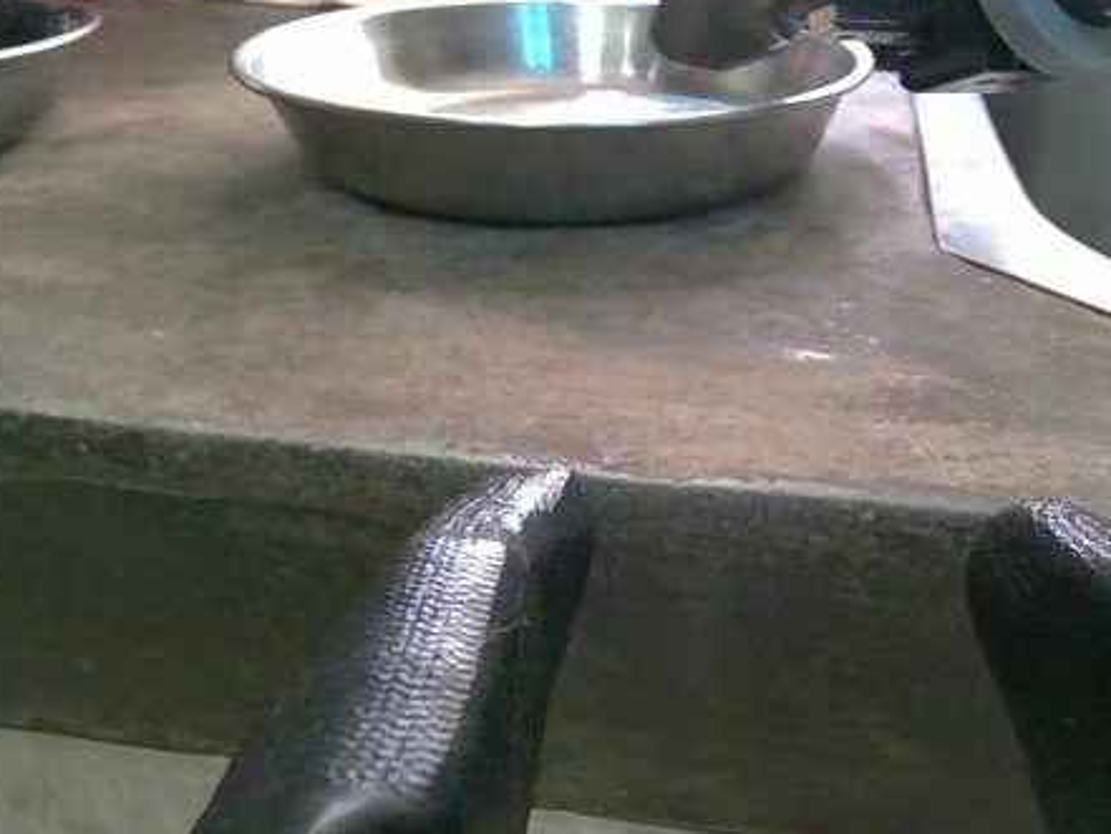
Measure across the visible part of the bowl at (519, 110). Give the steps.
Actual span ≈ 13.3 cm
Endpoints: (278, 110), (835, 110)
Span in pixels = 835 - 278 = 557 px
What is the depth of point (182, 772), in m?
0.228
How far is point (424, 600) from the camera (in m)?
0.071
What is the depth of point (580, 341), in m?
0.189
